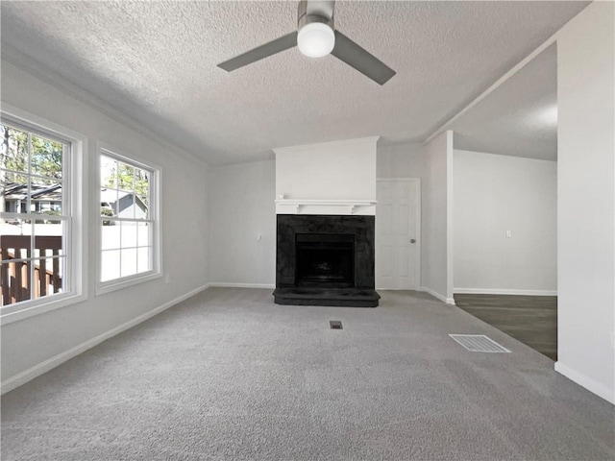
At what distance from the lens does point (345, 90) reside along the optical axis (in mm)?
2758

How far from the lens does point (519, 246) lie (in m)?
4.92

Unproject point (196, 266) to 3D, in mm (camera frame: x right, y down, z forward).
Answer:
(-1962, 637, 4797)

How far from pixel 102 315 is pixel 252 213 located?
3.00m

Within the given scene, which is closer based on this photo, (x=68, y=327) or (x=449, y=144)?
(x=68, y=327)

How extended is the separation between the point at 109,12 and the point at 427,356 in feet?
11.1

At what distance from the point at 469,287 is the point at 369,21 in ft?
15.5

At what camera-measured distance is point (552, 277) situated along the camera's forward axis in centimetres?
485

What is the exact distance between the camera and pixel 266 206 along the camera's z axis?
17.2ft

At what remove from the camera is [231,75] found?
2.35 m

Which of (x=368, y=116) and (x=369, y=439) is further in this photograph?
(x=368, y=116)

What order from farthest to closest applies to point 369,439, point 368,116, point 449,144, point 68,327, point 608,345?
point 449,144 > point 368,116 > point 68,327 > point 608,345 > point 369,439

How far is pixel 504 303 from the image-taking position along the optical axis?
430 centimetres

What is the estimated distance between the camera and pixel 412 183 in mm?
5211

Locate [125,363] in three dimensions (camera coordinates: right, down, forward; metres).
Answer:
(-1.50, 1.10, 2.24)

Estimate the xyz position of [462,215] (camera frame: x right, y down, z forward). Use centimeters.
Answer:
(285, -27, 498)

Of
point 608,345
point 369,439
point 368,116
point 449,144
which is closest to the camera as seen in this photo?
point 369,439

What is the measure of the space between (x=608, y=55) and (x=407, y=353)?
2576mm

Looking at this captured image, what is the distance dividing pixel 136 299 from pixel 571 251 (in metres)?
4.23

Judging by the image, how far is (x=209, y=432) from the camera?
1484 mm

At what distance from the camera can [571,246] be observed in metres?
2.02

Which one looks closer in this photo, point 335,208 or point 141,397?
point 141,397

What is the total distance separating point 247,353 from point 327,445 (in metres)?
1.22
